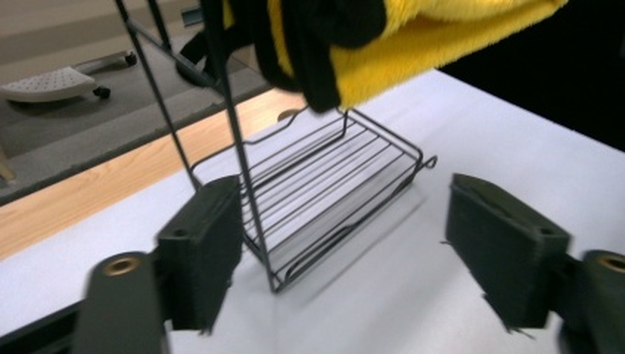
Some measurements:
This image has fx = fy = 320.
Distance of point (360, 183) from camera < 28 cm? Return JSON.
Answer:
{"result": false}
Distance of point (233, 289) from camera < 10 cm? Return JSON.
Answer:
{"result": false}
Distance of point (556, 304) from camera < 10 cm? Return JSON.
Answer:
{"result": true}
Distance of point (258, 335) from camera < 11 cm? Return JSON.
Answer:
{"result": false}
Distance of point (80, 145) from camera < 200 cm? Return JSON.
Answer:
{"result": true}
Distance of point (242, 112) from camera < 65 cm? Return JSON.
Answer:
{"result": true}
